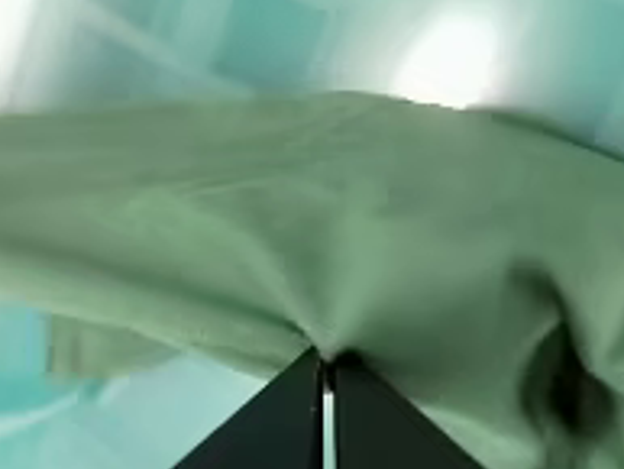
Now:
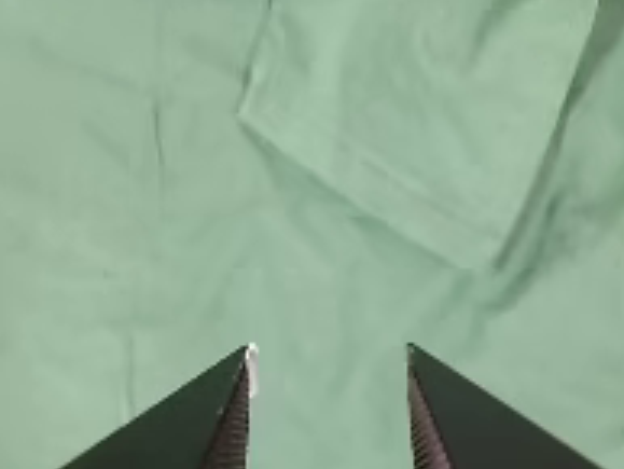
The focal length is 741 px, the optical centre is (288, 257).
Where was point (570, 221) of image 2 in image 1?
out of view
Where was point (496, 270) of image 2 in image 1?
out of view
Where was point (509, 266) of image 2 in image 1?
out of view
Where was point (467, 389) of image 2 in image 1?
on the gripper
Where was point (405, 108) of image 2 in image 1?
out of view
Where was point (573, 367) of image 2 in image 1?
out of view
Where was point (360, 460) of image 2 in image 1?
out of view
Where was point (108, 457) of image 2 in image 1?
on the gripper
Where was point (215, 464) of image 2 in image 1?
on the gripper
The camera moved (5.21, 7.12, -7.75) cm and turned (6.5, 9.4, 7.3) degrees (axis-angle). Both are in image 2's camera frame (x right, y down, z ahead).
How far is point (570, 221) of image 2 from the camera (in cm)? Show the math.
In image 1: out of view, so can't triangulate
Depth ≈ 37.0 cm
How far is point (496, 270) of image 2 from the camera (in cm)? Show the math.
In image 1: out of view, so can't triangulate
Depth ≈ 38.5 cm
